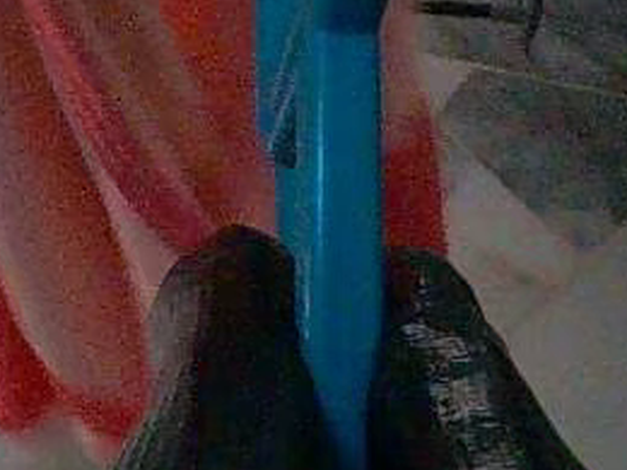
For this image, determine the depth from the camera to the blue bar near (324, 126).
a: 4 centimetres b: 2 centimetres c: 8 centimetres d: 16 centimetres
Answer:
c
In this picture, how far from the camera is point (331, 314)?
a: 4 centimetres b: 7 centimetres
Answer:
b
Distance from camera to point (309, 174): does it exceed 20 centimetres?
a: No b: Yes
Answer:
a
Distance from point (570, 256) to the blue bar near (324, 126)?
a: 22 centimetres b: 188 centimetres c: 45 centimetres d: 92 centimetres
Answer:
d
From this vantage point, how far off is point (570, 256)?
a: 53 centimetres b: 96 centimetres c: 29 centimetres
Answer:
b
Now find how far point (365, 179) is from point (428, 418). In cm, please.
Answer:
2 centimetres.
